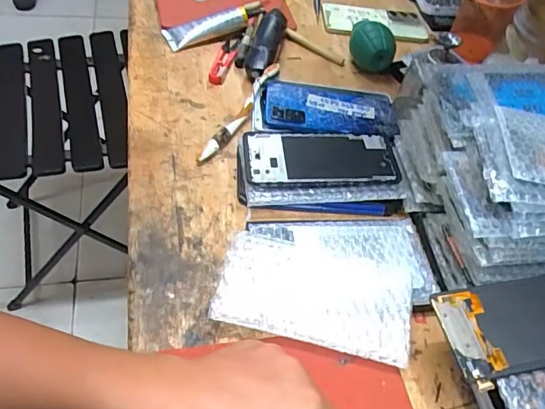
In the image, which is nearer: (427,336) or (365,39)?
(427,336)

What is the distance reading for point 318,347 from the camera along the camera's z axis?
394mm

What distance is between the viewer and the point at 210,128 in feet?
1.79

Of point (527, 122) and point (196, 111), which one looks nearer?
point (527, 122)

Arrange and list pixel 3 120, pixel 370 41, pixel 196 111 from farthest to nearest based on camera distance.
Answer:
1. pixel 3 120
2. pixel 370 41
3. pixel 196 111

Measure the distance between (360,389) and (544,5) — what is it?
53.7 cm

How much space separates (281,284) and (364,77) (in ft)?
1.21

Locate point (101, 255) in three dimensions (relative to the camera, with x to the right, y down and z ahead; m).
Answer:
(-0.398, 0.118, 1.123)

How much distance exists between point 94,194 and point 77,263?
8.86 inches

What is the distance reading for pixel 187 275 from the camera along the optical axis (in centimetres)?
43.4

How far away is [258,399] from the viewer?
11.36 inches

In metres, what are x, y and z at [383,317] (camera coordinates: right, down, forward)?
(0.094, 0.096, 0.410)

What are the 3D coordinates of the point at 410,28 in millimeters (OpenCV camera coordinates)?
(211, -271, 740)

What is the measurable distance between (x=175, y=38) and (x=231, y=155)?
207 mm

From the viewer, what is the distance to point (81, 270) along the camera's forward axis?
1.12 metres

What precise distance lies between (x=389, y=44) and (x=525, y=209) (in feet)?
1.13

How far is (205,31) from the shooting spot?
645mm

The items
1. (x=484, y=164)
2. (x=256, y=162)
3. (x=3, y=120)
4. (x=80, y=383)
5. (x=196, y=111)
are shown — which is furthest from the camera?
(x=3, y=120)

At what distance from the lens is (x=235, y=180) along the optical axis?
514mm

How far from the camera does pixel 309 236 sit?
0.45m

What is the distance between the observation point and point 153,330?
39.4cm
